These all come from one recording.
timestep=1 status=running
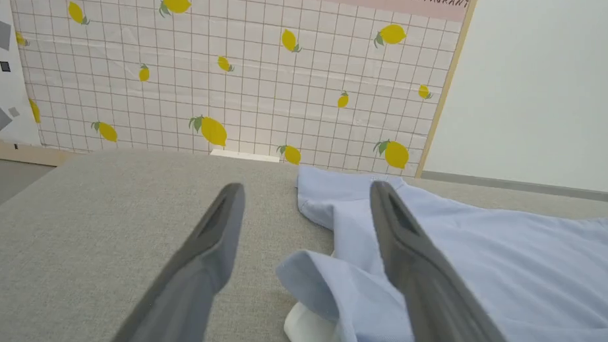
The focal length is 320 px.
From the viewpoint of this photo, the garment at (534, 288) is 32.1 centimetres away.
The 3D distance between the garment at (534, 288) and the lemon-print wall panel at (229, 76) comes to 85.9 centimetres.
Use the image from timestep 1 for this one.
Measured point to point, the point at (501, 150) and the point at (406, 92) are 53.3 centimetres apart.
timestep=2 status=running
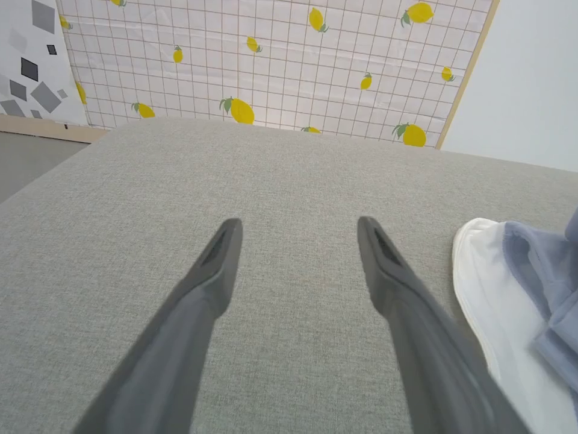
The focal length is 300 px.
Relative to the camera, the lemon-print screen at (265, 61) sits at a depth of 88.4 centimetres.
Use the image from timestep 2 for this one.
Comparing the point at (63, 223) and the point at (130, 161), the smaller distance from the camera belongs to the point at (63, 223).
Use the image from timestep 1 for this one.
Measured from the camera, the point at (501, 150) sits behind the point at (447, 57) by 30.5 centimetres.
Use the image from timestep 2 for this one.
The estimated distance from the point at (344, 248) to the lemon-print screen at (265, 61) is 81.1 centimetres.
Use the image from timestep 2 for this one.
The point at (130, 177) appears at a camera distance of 33.3 centimetres.
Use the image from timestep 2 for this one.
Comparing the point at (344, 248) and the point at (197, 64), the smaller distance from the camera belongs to the point at (344, 248).
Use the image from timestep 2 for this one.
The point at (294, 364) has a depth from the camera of 19.2 centimetres.
